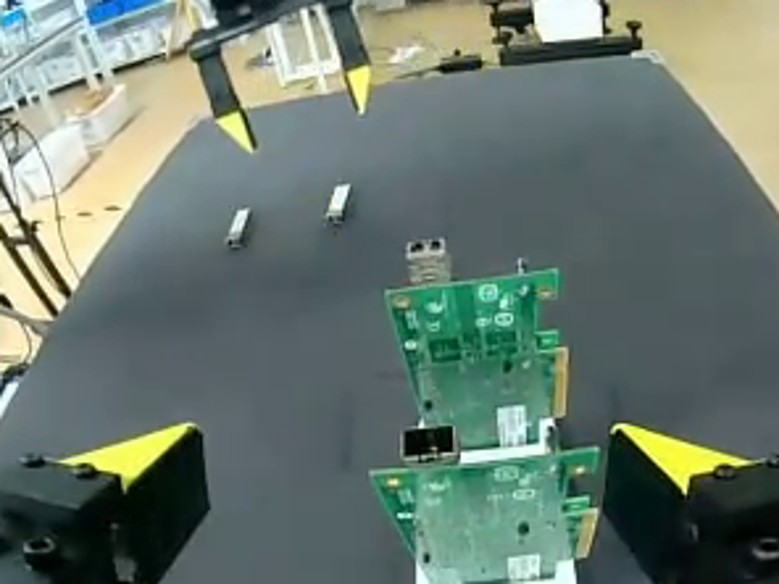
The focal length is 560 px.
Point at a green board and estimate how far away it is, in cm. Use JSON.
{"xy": [480, 361], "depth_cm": 23.0}
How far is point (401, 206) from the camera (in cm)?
50.9
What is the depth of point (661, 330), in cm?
34.5
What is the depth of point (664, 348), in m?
0.333
